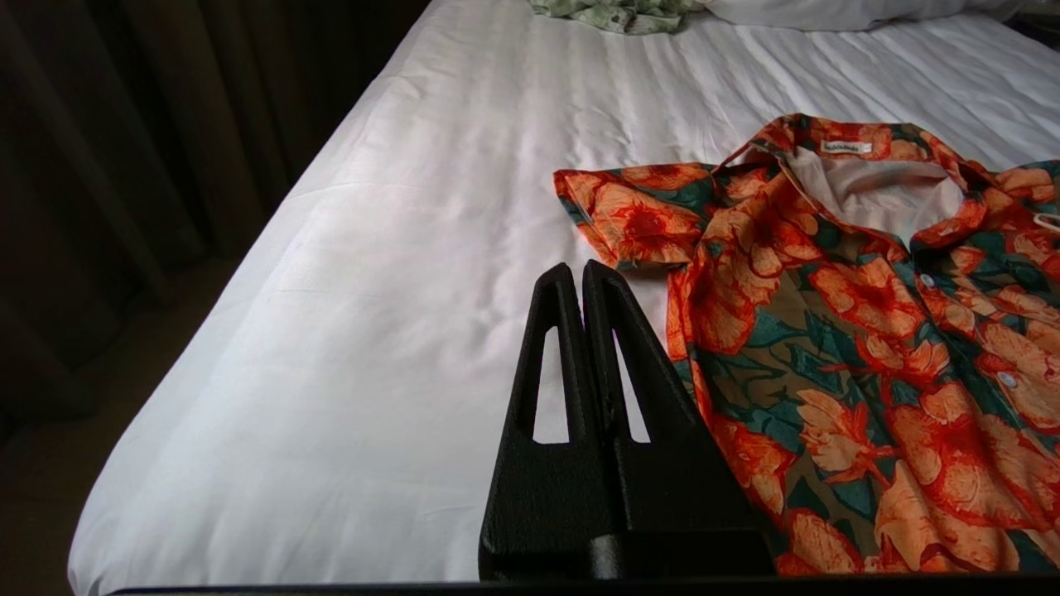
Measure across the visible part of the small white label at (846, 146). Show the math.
Real size ≈ 6.0 cm
Endpoints: (821, 146), (872, 147)
Apparent size = √((872 - 821)² + (147 - 146)²) = 51 px
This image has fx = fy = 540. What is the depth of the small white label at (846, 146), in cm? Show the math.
Depth = focal length · real size / apparent size = 540 · 6.0 / 51 = 63.5 cm
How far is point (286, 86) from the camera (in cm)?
160.2
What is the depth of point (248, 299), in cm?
34.9
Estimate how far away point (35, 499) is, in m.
0.892
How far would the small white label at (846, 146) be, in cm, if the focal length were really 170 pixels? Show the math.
Depth = focal length · real size / apparent size = 170 · 6.0 / 51 = 20.0 cm
